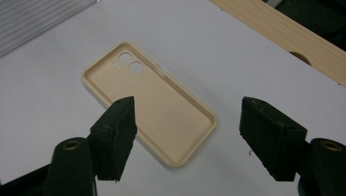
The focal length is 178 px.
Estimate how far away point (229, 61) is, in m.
0.25
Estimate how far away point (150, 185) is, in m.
0.19
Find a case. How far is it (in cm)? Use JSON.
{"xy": [150, 101], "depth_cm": 22.2}
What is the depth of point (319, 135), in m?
0.22
